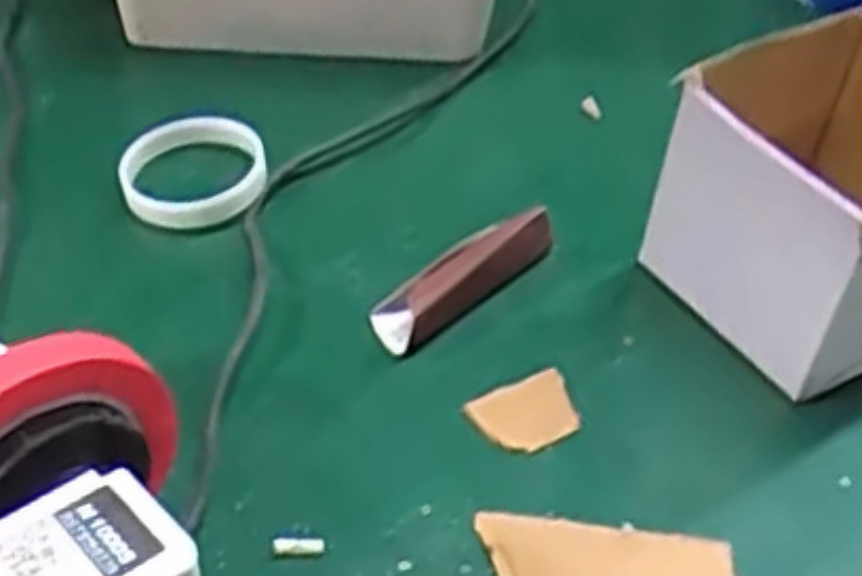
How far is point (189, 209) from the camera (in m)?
0.75
